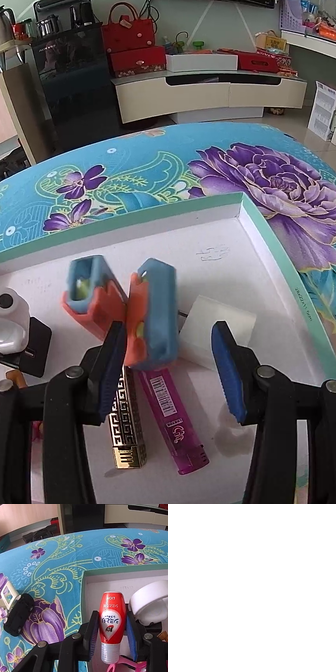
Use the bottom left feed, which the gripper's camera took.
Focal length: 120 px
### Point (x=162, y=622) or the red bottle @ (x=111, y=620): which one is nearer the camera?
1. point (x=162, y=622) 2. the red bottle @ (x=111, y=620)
2.

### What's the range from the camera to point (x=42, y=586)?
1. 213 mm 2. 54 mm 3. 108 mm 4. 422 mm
1.

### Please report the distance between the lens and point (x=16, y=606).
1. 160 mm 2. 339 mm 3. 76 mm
1.

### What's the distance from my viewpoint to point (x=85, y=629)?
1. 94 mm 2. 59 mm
1.

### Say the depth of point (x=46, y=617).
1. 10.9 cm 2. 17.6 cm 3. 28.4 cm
2.

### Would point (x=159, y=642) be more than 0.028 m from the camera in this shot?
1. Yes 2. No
1.

